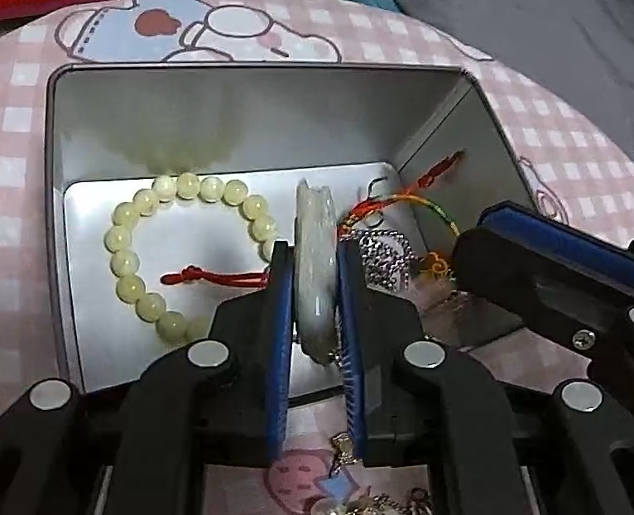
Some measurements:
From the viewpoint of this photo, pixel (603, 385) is 10 centimetres away.
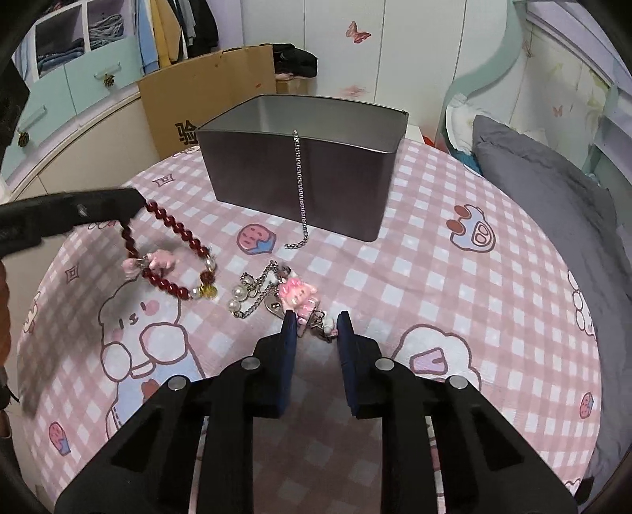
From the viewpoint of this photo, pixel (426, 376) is 11 centimetres away.
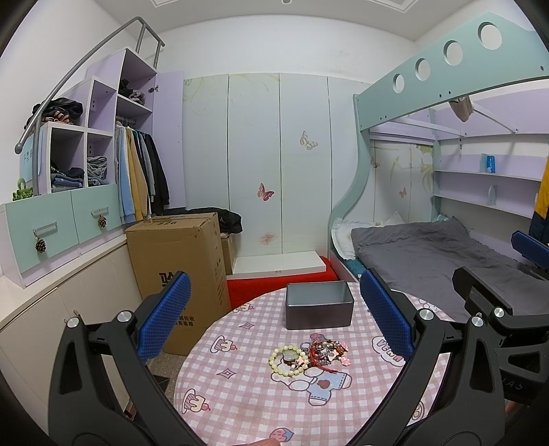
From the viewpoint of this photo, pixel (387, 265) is 104 centimetres away.
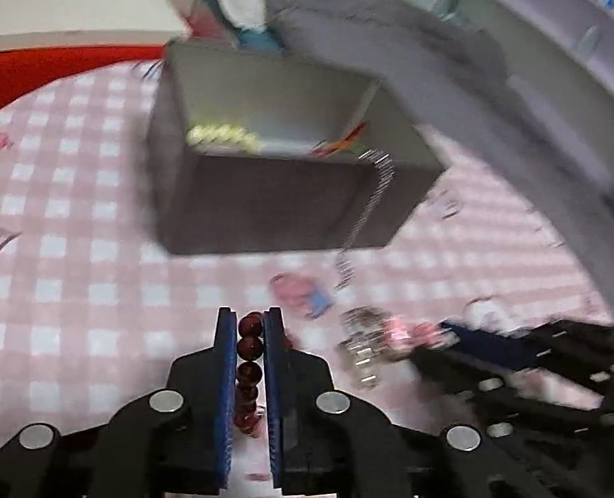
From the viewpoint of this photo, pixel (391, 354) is 21 centimetres away.
